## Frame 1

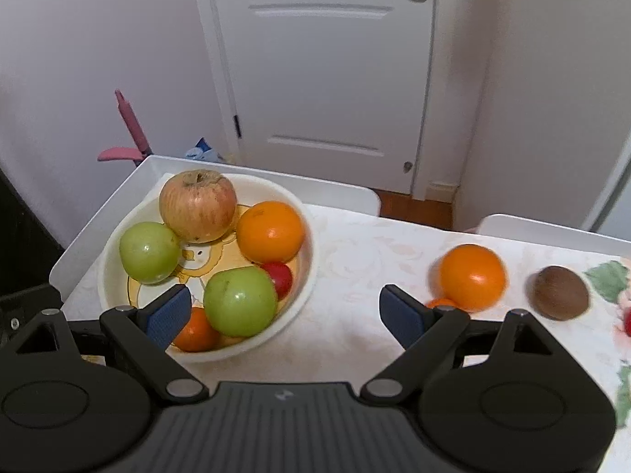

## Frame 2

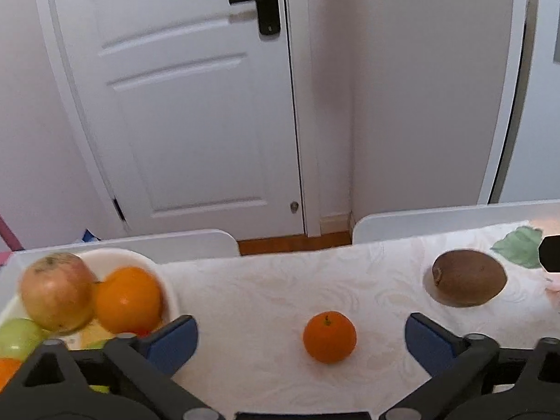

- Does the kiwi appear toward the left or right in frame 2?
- Right.
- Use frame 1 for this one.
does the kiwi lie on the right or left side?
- Right.
